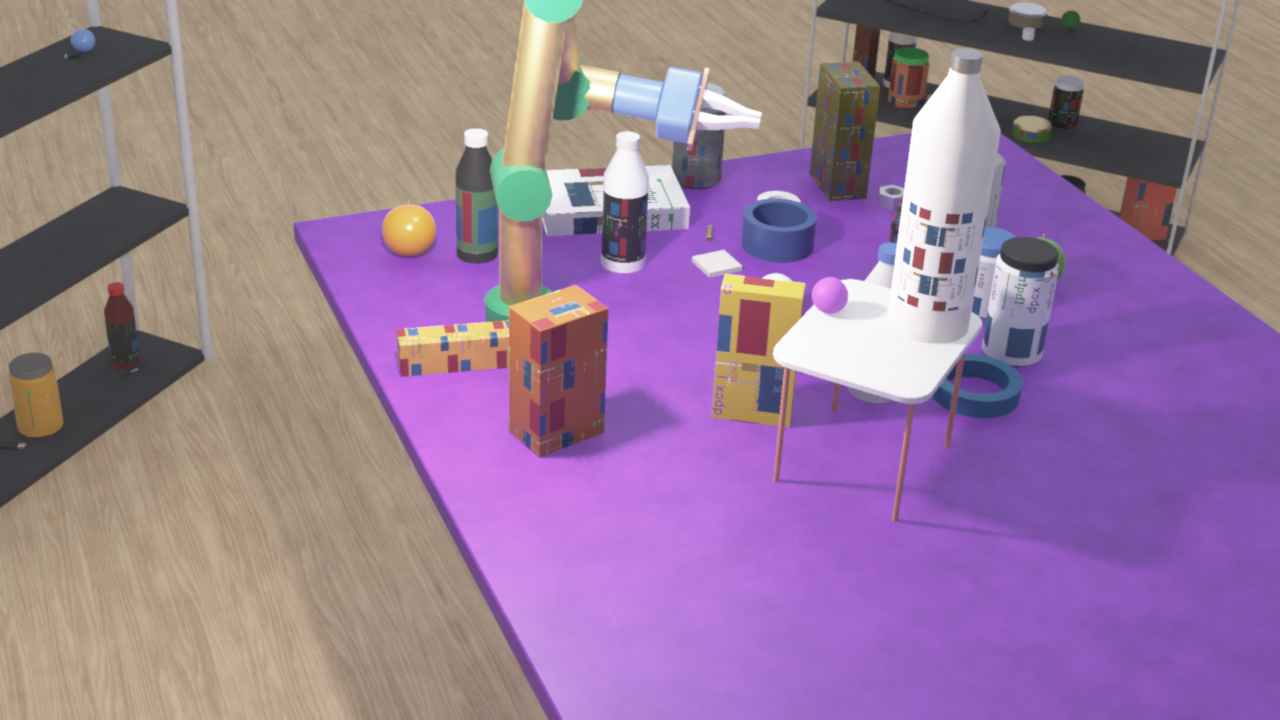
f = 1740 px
Determine the distance from the jar at 1021,301 to the ball at 830,295. (Unit: m) Digits only.
0.33

Check: the jar at 1021,301 nearer than 3 m to camera? Answer yes or no.
yes

How far is the point at 546,397 from the box at 751,348 in m? Digits only.
0.24

Give the depth of the ball at 830,295 relative to the camera. (Unit: m) Digits only.
1.88

